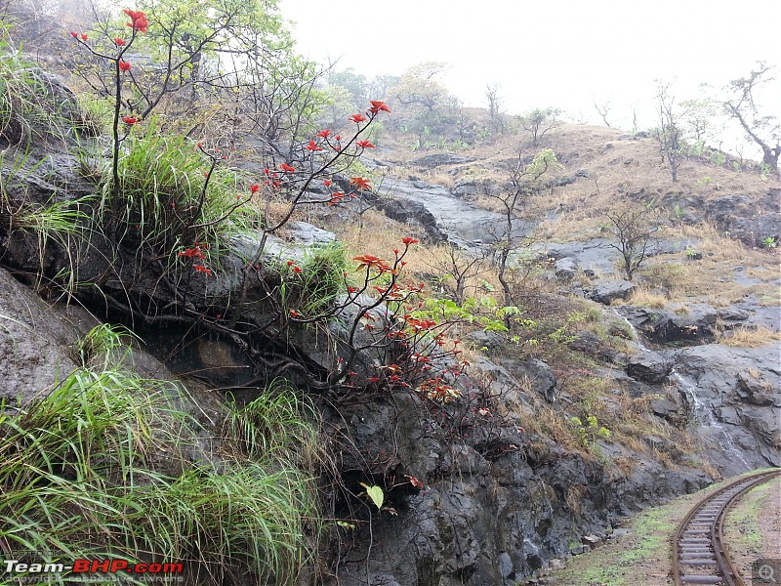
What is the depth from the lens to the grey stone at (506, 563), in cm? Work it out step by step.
Opposite edges: (502, 552), (509, 578)
Real size parallel to the image plane ≈ 33.6 cm
Apparent size = √((509 - 502)² + (578 - 552)²) = 27 px
Focal length ≈ 440 px
Distance from the camera = focal length × real size / apparent size = 440 × 33.6 / 27 = 547.6 cm
